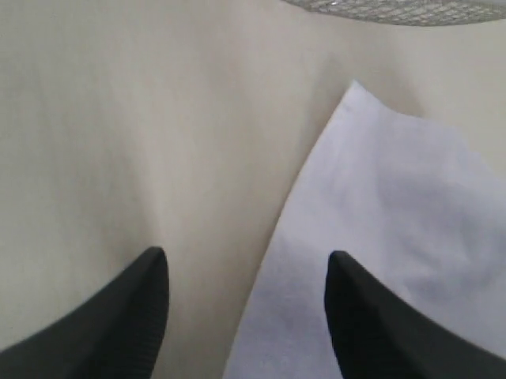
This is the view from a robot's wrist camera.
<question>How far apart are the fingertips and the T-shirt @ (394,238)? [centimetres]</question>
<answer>~7.5 centimetres</answer>
